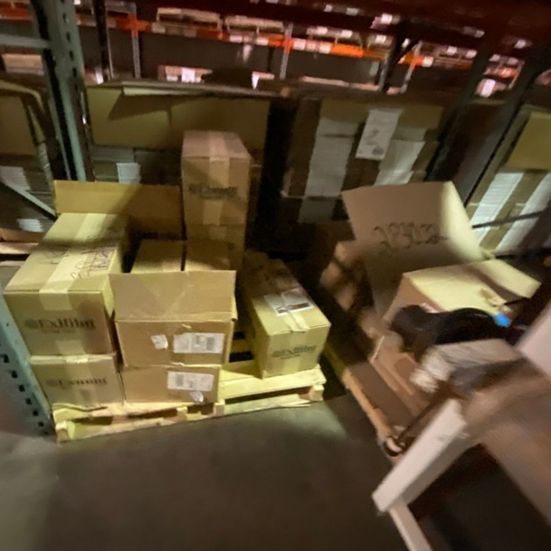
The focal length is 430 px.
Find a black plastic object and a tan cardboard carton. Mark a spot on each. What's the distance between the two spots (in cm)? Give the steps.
Black plastic object: at (442, 328), depth ≈ 114.6 cm
Tan cardboard carton: at (463, 288), depth ≈ 142.0 cm
Offset in the image plane ≈ 22.8 cm
Depth offset = 142.0 - 114.6 = 27.4 cm
Straight-line distance = √(offset in the image plane² + depth offset²) = √(22.8² + 27.4²) = 35.6 cm
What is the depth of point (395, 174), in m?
2.303
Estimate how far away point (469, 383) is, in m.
0.870
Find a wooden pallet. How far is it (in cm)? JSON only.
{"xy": [175, 413], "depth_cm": 168.1}
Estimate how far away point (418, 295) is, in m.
1.404
